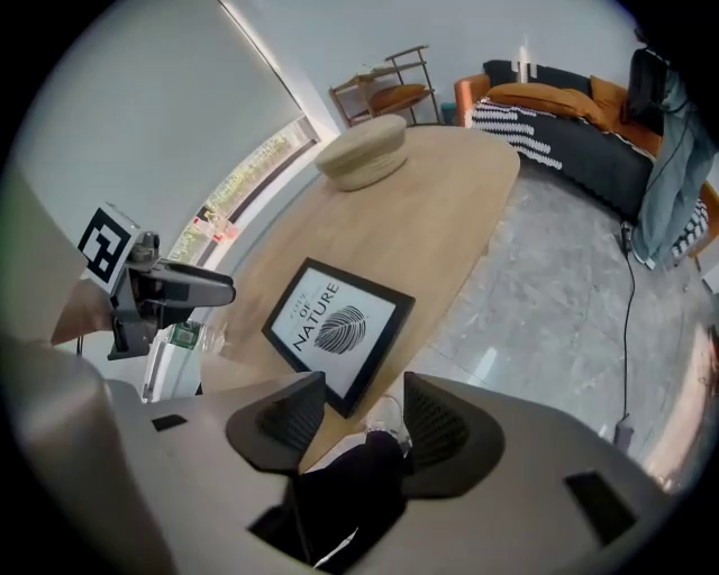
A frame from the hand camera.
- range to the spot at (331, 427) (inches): 6.8
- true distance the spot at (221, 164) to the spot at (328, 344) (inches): 49.4
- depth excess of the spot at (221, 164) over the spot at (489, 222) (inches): 20.5
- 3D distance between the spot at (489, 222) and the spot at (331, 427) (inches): 13.4
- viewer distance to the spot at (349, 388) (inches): 6.9
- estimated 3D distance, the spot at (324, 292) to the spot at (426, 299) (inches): 5.6
